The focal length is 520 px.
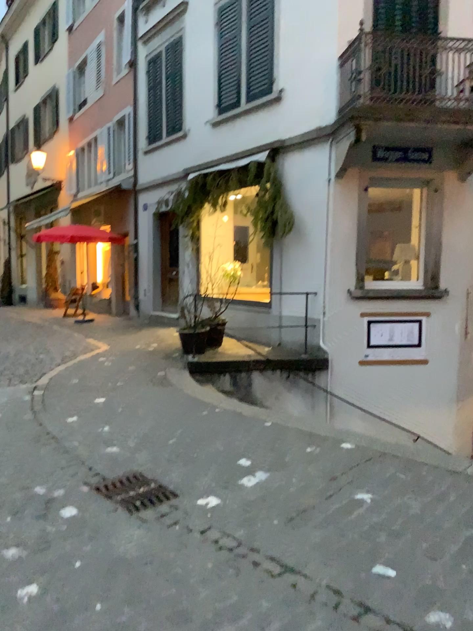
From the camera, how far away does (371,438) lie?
4.08 metres

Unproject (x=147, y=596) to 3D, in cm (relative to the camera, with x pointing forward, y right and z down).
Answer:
(223, -37, 123)

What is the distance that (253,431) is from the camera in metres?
4.27

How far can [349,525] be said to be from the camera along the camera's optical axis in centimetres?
281

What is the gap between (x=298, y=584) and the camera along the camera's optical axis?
233 cm

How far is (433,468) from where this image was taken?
138 inches

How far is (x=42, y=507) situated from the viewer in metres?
3.02

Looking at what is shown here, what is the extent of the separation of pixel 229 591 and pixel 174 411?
254 cm

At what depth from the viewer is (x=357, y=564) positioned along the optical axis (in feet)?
8.07

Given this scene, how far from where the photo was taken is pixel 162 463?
146 inches

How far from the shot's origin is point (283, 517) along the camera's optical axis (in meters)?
2.92

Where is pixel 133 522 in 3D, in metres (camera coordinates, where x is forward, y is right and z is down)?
(2.89, -0.57, 1.18)

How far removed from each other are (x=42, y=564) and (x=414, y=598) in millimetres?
1678

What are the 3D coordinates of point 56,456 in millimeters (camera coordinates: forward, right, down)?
(3814, -1308, 1077)

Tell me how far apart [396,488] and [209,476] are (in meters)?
1.20
